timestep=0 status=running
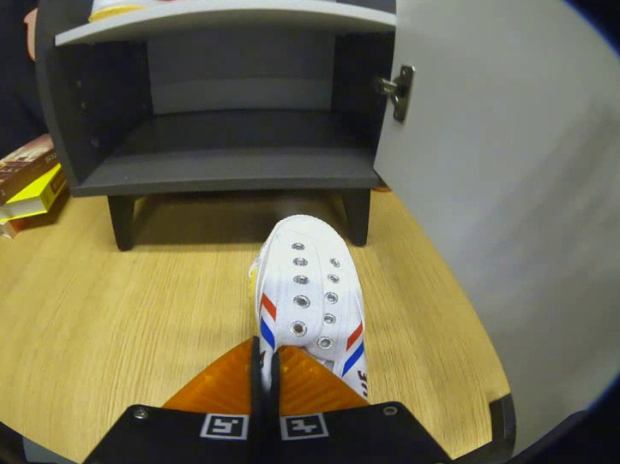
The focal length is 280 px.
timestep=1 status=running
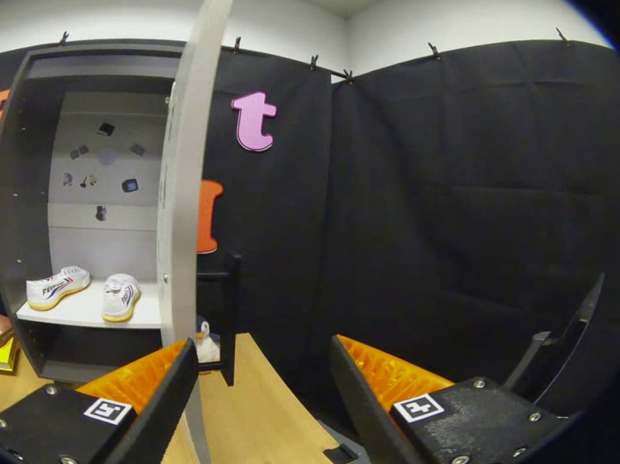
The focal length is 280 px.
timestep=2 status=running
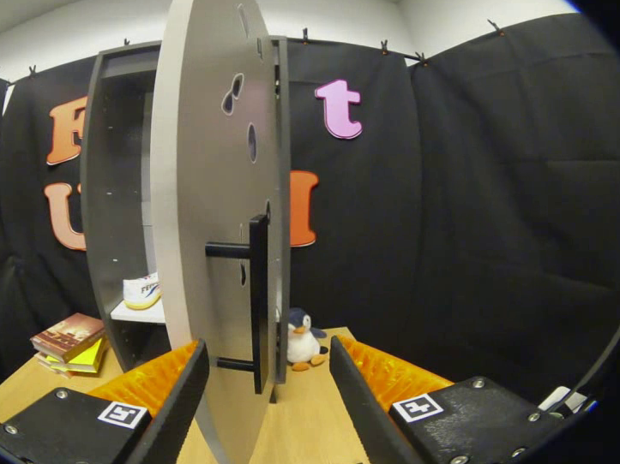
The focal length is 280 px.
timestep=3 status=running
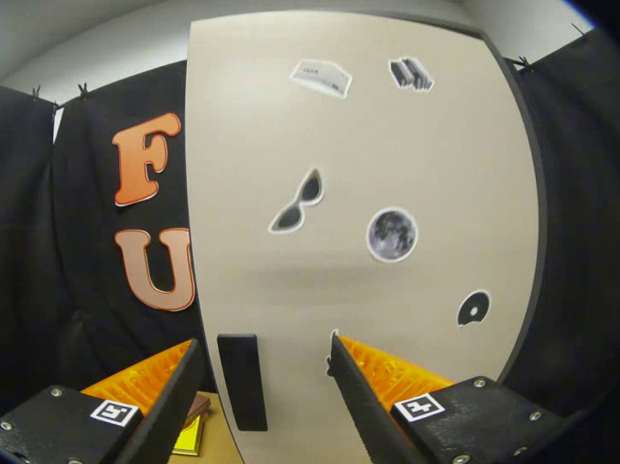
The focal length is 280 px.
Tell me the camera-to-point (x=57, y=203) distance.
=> Roughly 670 millimetres.
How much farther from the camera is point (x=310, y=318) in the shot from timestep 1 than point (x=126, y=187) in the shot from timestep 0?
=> 998 millimetres.
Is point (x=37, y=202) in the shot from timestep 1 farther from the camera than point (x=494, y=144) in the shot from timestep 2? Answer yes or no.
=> No.
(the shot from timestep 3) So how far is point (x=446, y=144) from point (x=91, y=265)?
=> Roughly 975 millimetres.
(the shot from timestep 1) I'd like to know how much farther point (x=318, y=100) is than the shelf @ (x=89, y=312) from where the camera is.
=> Roughly 663 millimetres.
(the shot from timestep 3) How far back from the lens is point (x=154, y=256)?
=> Roughly 700 millimetres.
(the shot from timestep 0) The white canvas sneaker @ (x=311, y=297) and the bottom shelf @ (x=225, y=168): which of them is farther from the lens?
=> The bottom shelf.
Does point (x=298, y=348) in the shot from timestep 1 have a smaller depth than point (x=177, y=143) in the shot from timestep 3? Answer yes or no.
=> No.
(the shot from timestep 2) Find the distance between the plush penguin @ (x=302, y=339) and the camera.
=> Roughly 746 millimetres.
